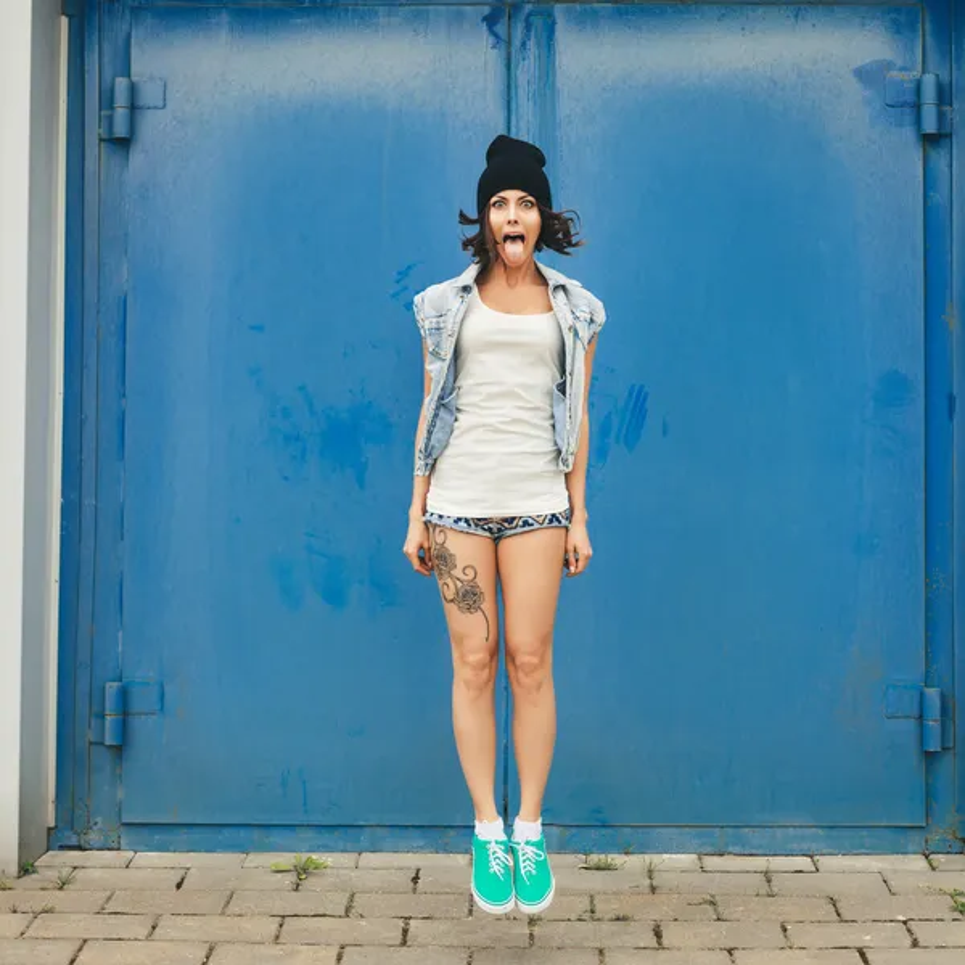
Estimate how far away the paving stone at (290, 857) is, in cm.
457.8
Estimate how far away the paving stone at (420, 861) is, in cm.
455.5
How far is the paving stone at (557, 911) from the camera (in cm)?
410.2
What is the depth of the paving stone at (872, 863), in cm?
454.3
